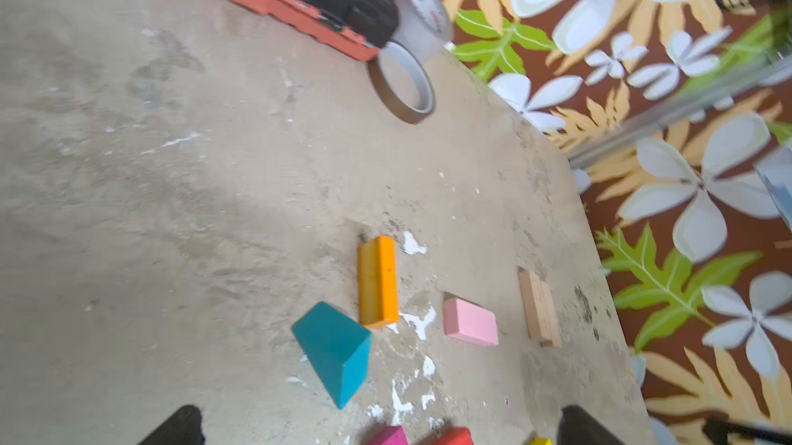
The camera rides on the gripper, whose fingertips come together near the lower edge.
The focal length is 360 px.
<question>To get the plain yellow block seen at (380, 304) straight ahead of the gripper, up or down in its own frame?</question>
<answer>The gripper should go down.</answer>
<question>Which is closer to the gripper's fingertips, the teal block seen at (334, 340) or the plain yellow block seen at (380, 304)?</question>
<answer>The teal block sits closer.</answer>
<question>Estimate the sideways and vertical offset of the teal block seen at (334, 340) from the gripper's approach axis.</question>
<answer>You'd move 25 mm to the left and 68 mm down.</answer>
